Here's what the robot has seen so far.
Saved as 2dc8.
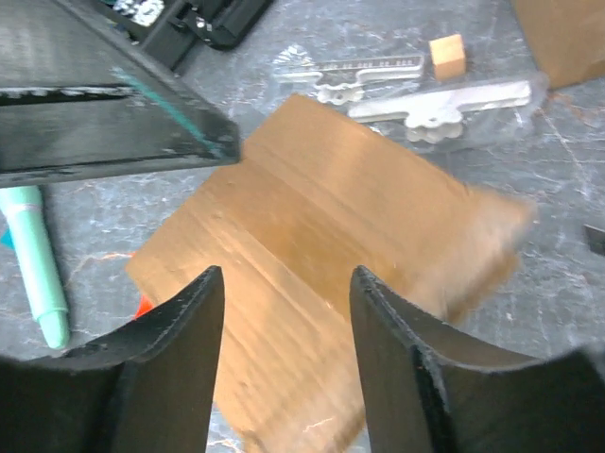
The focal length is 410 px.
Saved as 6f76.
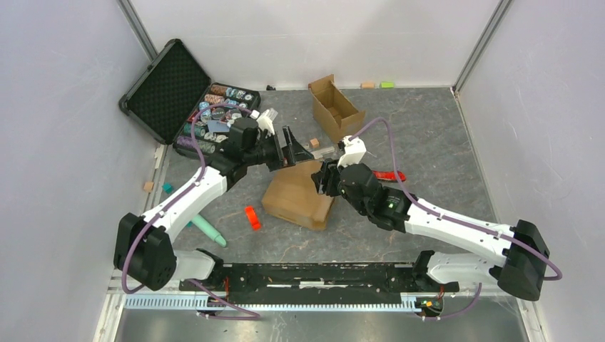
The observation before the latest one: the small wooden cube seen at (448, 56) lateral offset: 132 mm to the right
